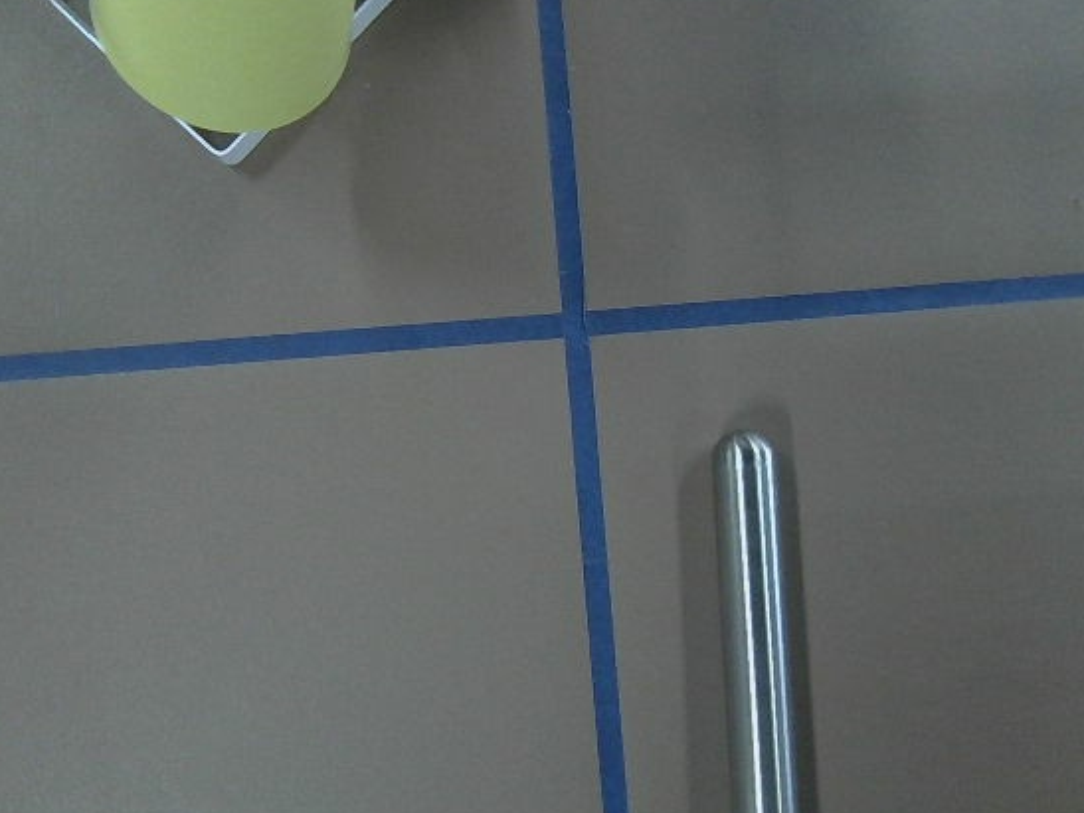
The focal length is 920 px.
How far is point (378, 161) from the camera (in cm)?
36.1
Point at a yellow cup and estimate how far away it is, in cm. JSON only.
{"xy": [222, 20], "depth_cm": 22.9}
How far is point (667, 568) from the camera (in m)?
0.361
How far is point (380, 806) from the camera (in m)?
0.356
